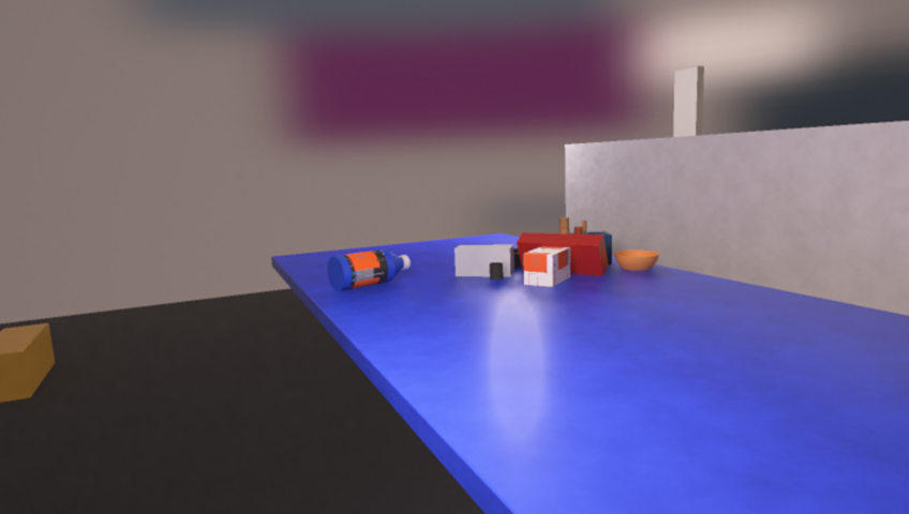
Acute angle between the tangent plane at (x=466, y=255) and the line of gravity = 0 deg
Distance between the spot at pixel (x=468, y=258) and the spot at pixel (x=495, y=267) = 7.3 cm
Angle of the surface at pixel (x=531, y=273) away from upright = 0 deg
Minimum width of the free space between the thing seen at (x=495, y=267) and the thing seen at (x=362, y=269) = 16.5 cm
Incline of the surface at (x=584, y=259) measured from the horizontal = 65 deg
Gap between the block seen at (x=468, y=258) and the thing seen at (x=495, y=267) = 0.8 cm
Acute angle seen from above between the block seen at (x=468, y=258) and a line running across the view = 15 deg
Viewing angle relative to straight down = 81 deg
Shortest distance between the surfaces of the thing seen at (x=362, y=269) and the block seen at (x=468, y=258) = 9.4 cm
